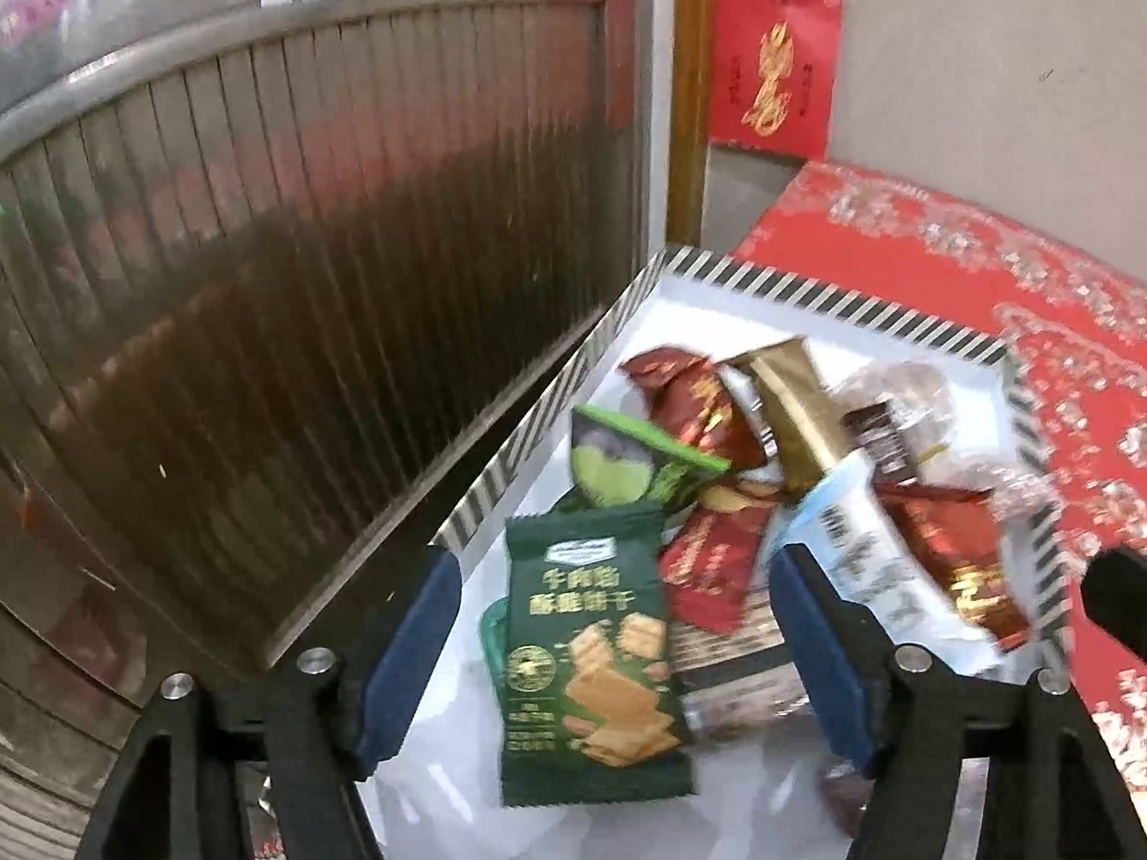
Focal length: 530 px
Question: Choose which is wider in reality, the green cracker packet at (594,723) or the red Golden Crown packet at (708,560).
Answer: the green cracker packet

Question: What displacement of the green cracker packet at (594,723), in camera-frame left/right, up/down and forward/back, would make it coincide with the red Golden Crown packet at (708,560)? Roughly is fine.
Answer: right: 1 in, up: 1 in, forward: 2 in

